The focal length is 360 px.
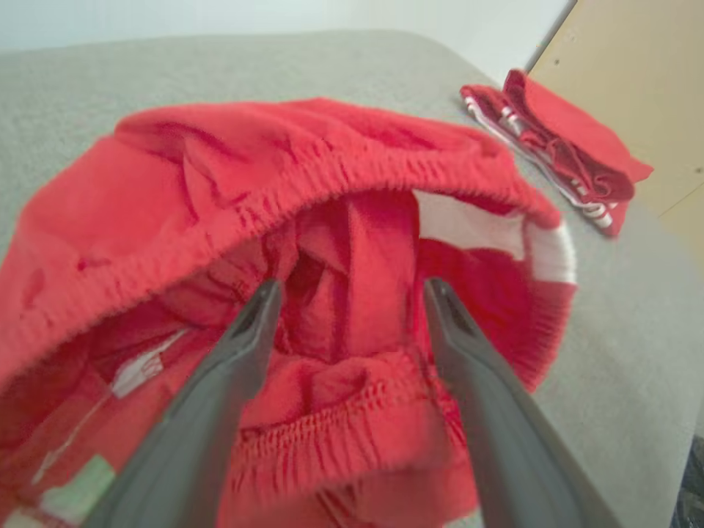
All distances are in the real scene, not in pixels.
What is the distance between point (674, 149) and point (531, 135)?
3.205 feet

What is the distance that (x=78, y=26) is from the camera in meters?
0.35

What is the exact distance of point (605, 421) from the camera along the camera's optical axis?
211 millimetres

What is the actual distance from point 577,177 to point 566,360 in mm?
161

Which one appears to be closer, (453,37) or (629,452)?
(629,452)

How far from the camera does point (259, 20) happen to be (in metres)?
0.47

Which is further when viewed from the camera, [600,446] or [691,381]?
[691,381]

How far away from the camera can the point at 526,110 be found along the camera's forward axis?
30.7 cm

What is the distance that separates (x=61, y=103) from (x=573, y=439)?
33.8 cm

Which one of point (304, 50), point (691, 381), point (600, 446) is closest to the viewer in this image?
point (600, 446)

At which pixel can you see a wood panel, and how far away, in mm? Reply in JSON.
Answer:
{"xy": [686, 96], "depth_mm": 870}

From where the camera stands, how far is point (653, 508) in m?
0.19

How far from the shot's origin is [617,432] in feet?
0.69

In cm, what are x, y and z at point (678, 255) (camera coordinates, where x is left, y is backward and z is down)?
(-35.5, -37.6, -1.0)

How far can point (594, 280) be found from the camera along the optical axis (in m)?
0.29

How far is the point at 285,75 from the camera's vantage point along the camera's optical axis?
295mm

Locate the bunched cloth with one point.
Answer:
(172, 183)

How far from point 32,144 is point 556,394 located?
1.007 feet

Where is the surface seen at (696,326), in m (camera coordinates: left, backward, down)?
(-0.316, -0.313, 0.057)
